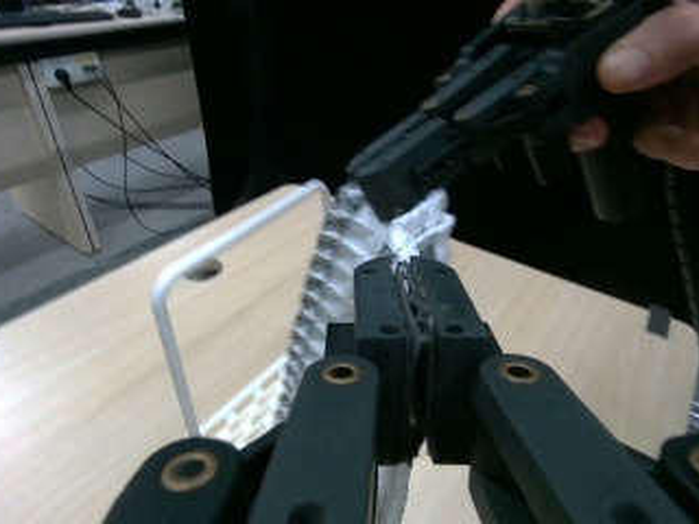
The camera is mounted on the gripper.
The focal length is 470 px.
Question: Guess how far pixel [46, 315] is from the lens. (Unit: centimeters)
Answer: Somewhere near 50.7 cm.

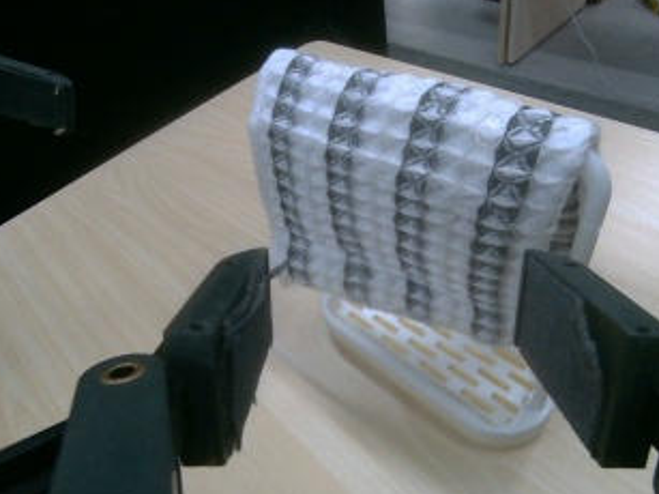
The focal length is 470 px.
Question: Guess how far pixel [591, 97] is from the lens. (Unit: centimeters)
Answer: Somewhere near 147.0 cm.

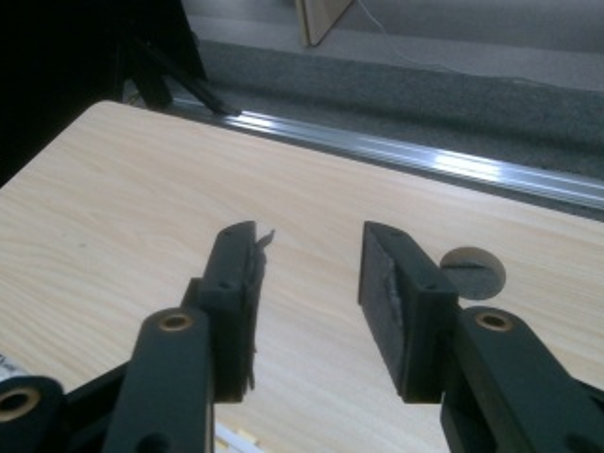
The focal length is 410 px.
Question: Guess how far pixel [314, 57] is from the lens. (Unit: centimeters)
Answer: Somewhere near 163.1 cm.

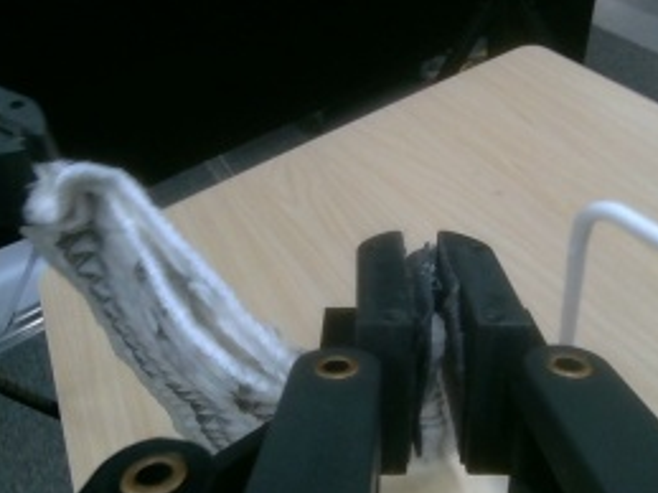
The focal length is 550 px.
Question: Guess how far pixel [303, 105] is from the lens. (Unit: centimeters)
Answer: Somewhere near 134.6 cm.

